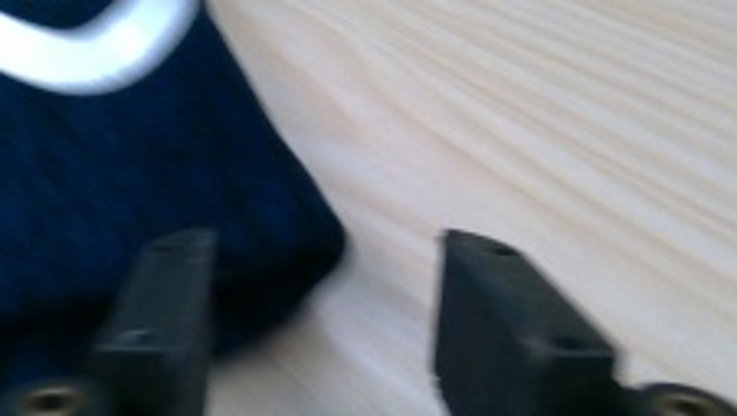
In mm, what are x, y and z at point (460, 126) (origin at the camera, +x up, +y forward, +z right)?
(20, 182, 22)

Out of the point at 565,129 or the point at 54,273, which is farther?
the point at 565,129

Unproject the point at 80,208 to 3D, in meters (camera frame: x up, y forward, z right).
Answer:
(0.000, 0.103, -0.044)

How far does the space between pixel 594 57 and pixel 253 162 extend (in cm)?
11.4

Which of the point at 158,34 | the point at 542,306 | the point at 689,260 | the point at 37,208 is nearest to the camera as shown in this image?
the point at 542,306

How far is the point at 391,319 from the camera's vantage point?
0.488 ft

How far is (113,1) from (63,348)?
72mm

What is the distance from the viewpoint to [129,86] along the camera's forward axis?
4.80 inches

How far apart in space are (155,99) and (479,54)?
10.2 centimetres

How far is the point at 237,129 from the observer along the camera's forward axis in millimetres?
129

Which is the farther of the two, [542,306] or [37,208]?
[37,208]

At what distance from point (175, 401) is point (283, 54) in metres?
0.138

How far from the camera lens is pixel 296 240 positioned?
0.389 ft

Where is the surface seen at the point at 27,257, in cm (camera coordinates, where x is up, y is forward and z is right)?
(-0.7, 9.7, -4.9)

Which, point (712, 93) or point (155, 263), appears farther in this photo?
point (712, 93)

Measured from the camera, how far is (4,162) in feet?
0.343

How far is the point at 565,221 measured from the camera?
16.9 centimetres

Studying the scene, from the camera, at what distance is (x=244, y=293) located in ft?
0.402

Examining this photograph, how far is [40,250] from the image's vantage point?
0.098 meters

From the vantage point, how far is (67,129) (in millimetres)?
111

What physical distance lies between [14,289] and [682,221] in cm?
14.3

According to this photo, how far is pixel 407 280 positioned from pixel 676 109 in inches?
3.41

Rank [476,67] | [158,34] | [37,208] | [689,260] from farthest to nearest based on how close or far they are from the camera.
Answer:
[476,67] > [689,260] > [158,34] > [37,208]
